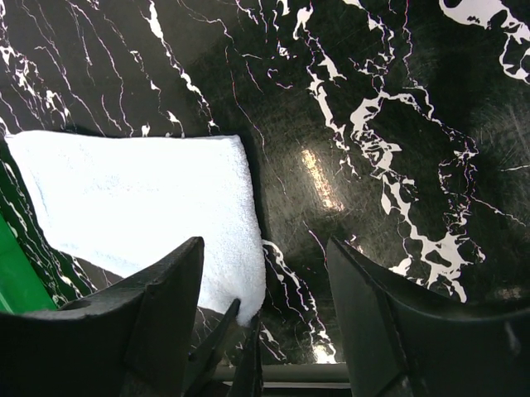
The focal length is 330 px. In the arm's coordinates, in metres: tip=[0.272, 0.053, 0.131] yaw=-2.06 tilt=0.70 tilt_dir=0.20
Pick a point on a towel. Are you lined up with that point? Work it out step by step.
Towel: pixel (118, 202)
Spot straight below the gripper: (340, 179)
Error right in the picture ≈ -0.242 m
Error up in the picture ≈ -0.052 m
Picture right, in the arm's axes = (cos(yaw), sin(yaw)) = (cos(-2.06), sin(-2.06)) = (-0.470, -0.883)
Picture up, in the arm's axes = (-sin(yaw), cos(yaw)) = (0.883, -0.470)
Move = error right × picture right + error up × picture up = -0.242 × (-0.470, -0.883) + (-0.052) × (0.883, -0.470) = (0.068, 0.238) m
Goal = tip + move = (0.272, 0.053) + (0.068, 0.238) = (0.340, 0.291) m
Distance to move = √(0.068² + 0.238²) = 0.248 m
Lined up (within 0.02 m)? 0.248 ≥ 0.02, so no
